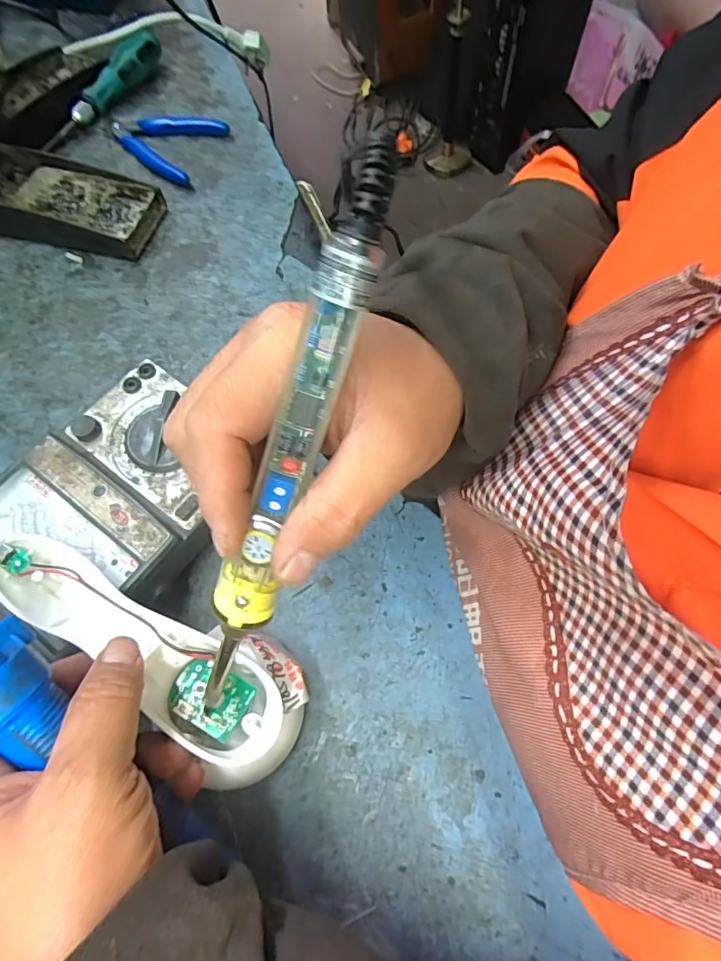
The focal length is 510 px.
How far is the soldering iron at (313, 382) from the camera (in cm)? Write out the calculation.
Edge pixels: (390, 128), (210, 710)
Physical span across the view: about 21.2 cm
Apparent span = sqrt((390 - 210)^2 + (710 - 128)^2) = 609 px
Distance = focal length * physical span / apparent span = 510 * 21.2 / 609 = 17.8 cm
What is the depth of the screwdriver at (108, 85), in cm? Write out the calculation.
Edge pixels: (44, 145), (161, 54)
Physical span across the view: about 14.5 cm
Apparent span = sqrt((161 - 44)^2 + (145 - 54)^2) = 148 px
Distance = focal length * physical span / apparent span = 510 * 14.5 / 148 = 50.0 cm
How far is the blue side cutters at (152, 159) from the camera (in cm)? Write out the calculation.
Edge pixels: (112, 133), (231, 133)
Physical span across the view: about 11.3 cm
Apparent span = 231 - 112 = 119 px
Distance = focal length * physical span / apparent span = 510 * 11.3 / 119 = 48.4 cm
